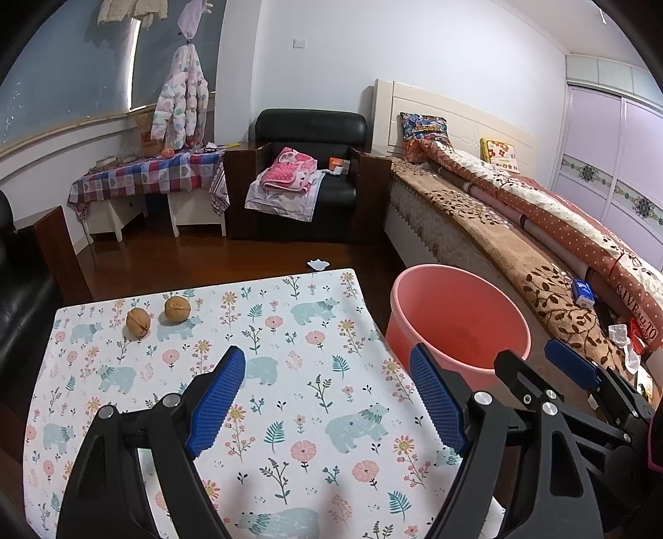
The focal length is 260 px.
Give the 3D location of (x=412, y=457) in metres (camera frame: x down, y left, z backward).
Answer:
(0.164, -0.077, -0.187)

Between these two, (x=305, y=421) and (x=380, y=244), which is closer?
(x=305, y=421)

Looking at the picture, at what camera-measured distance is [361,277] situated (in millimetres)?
1262

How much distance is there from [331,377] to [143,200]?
2195 millimetres

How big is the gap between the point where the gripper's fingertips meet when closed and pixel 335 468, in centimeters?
13.9

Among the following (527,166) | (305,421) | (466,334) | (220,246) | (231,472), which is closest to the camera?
(231,472)

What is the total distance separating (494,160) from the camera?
5.379 feet

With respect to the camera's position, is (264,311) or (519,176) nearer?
(264,311)

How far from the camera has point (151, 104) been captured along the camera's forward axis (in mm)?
1360

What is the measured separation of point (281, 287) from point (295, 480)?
0.255 metres

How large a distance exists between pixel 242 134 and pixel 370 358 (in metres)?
1.935

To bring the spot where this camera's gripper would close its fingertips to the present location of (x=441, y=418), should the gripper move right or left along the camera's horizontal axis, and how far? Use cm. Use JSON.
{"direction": "right", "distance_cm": 3.9}

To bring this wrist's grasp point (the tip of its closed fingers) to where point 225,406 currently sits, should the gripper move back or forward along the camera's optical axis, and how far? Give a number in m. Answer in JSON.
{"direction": "back", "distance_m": 0.046}

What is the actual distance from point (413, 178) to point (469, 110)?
1.226 meters

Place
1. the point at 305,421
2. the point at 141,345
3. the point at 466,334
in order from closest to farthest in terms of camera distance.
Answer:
the point at 305,421
the point at 141,345
the point at 466,334

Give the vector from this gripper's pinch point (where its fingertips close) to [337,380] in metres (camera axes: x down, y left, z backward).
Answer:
(0.072, -0.008, -0.130)

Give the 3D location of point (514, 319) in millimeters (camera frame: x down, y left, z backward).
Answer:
(60, -293, -324)

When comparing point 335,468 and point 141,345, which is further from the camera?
point 141,345

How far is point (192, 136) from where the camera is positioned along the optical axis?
136.2 cm

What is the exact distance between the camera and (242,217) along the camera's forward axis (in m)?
1.384

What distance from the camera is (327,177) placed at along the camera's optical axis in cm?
140.5

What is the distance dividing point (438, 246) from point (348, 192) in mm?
646

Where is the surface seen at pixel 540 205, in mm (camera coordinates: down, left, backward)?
(-253, -704, -606)

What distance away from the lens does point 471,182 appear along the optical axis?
1.014m

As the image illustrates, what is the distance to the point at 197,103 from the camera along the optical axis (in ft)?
4.107

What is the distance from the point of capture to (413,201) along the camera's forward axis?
109.6cm

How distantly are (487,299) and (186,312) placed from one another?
46.8 cm
